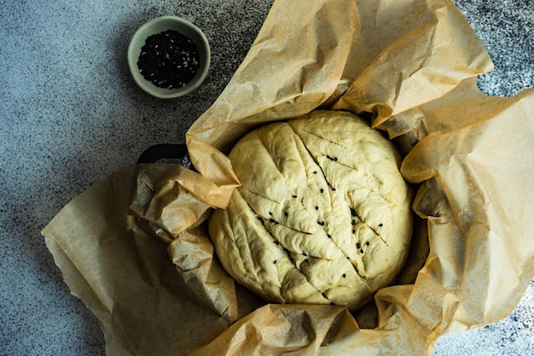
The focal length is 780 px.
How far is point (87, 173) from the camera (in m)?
0.851
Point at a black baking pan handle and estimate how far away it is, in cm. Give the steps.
Location: (163, 152)
Edge pixels: (139, 157), (187, 148)
Apparent size = √((187 − 139)² + (157 − 148)²) = 49 px
Actual size ≈ 4.8 cm
Depth = focal length × actual size ÷ apparent size = 780 × 4.8 ÷ 49 = 76.4 cm
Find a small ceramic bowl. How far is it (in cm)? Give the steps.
Location: (157, 30)
Edge pixels: (128, 50), (210, 58)
Apparent size = √((210 − 128)² + (58 − 50)²) = 82 px
Actual size ≈ 8.8 cm
Depth = focal length × actual size ÷ apparent size = 780 × 8.8 ÷ 82 = 83.7 cm
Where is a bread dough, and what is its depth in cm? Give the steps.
Location: (315, 211)
Edge pixels: (250, 289), (380, 134)
Apparent size = √((380 − 250)² + (289 − 134)²) = 202 px
Actual size ≈ 18.5 cm
Depth = focal length × actual size ÷ apparent size = 780 × 18.5 ÷ 202 = 71.4 cm
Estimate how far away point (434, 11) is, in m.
0.705
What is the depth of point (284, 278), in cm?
71.3
